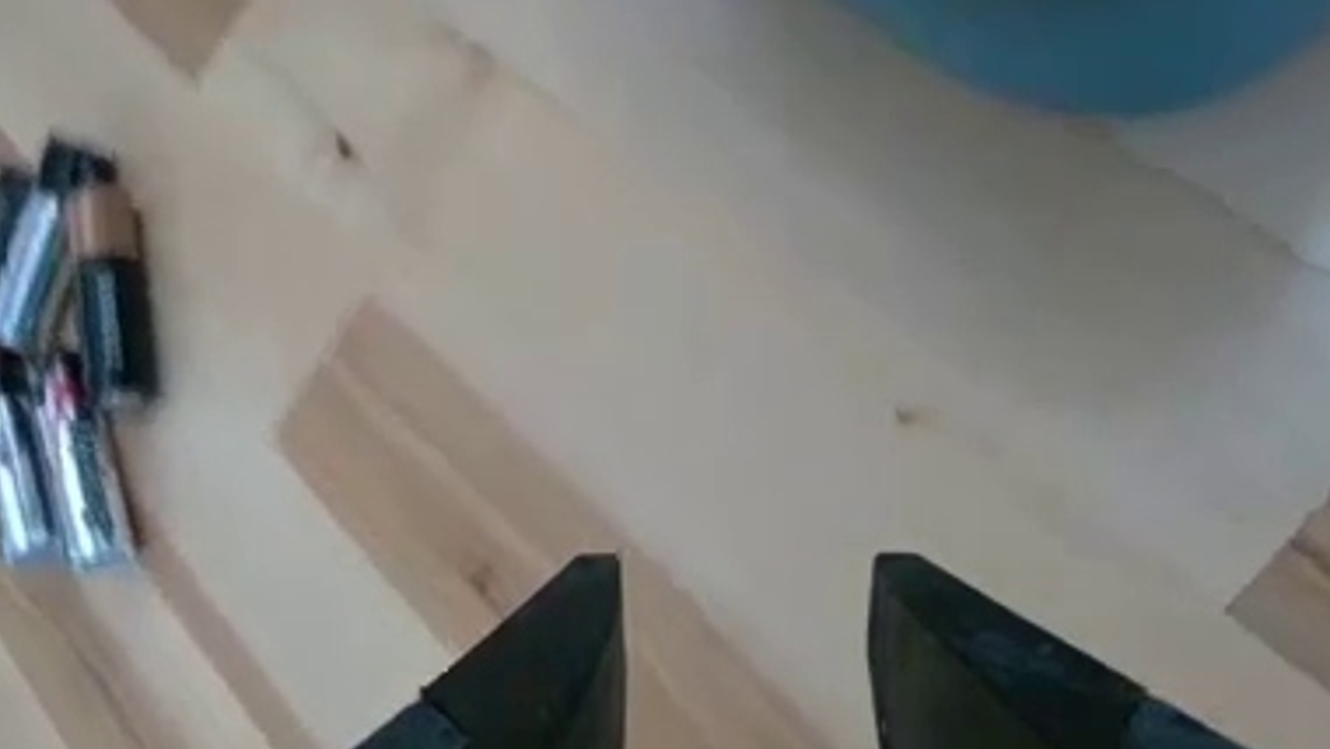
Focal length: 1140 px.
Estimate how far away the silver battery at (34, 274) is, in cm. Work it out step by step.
Physical span ≈ 3.6 cm
Opposite edges: (9, 348), (61, 199)
Apparent span = √((61 - 9)² + (348 - 199)²) = 158 px
Distance = focal length × physical span / apparent span = 1140 × 3.6 / 158 = 26.0 cm
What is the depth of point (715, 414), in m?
0.19
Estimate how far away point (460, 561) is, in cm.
20.9
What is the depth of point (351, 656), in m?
0.22
